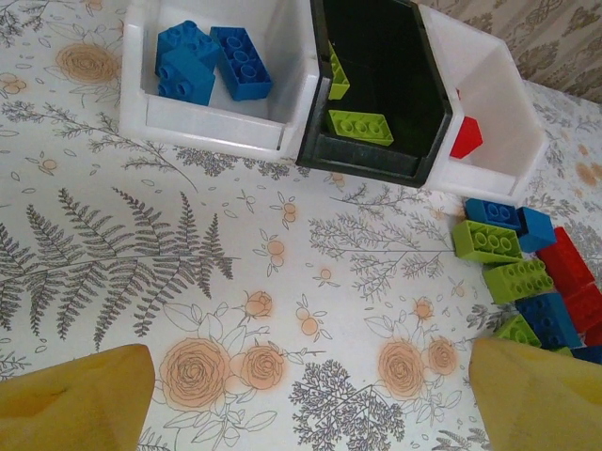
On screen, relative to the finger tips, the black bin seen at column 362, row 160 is higher.
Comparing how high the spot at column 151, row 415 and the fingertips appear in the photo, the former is lower.
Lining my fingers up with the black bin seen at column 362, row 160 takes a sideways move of 44 mm right.
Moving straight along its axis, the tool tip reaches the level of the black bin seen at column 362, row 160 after 218 mm.
